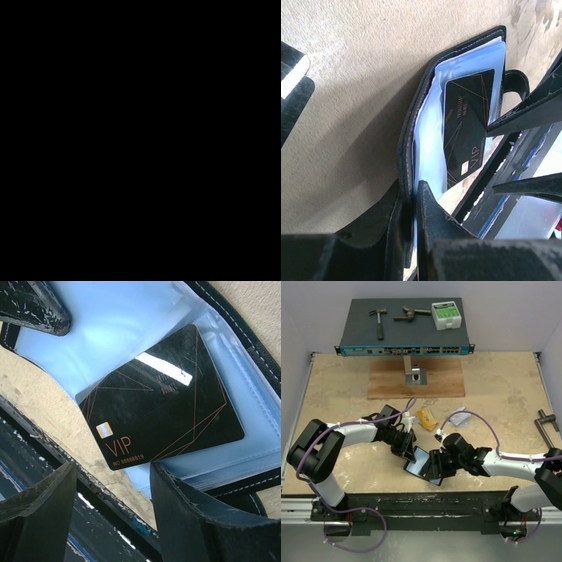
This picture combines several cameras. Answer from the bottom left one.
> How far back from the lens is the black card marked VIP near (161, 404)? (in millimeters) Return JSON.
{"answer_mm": 127}
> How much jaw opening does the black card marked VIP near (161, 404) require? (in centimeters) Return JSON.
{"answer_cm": 5.4}
